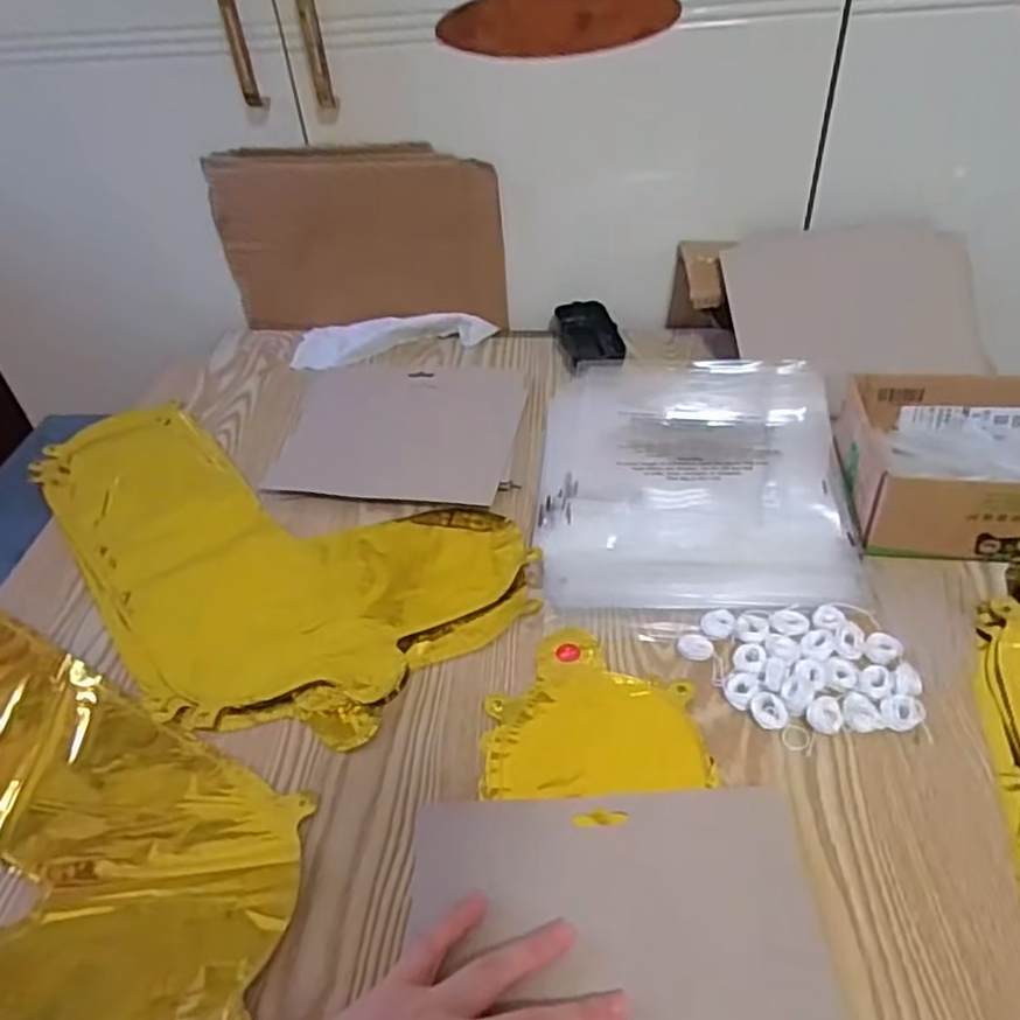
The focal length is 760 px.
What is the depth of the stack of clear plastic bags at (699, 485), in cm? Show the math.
Edges: (534, 539), (851, 539)
True size ≈ 24.5 cm
Size in the image = 851 - 534 = 317 px
Depth = focal length × true size / size in the image = 760 × 24.5 / 317 = 58.7 cm
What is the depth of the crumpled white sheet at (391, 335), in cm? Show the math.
Edges: (291, 359), (498, 327)
True size ≈ 20.8 cm
Size in the image = √((498 - 291)² + (359 - 327)²) = 209 px
Depth = focal length × true size / size in the image = 760 × 20.8 / 209 = 75.6 cm
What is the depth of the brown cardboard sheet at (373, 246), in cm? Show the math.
Edges: (218, 235), (504, 235)
True size ≈ 27.7 cm
Size in the image = 504 - 218 = 286 px
Depth = focal length × true size / size in the image = 760 × 27.7 / 286 = 73.6 cm
